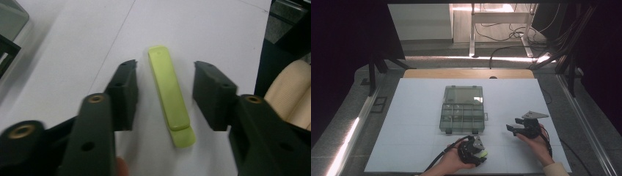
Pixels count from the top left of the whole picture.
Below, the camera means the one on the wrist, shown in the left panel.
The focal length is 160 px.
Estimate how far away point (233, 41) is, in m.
0.13
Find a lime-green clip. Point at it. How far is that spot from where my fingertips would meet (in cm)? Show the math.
Where the fingertips would meet: at (162, 81), depth ~ 10.8 cm
Lime-green clip: at (171, 96), depth ~ 9.9 cm
Ahead = object depth - fingertip depth = 9.9 - 10.8 = -0.9 cm
Right of the fingertips ~ 0.5 cm
Down from the fingertips ~ 1.0 cm
Total distance = sqrt(ahead**2 + right**2 + down**2) = sqrt((-0.9)**2 + 0.5**2 + 1.0**2) = 1.4 cm
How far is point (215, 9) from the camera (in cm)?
13.4
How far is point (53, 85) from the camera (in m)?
0.10
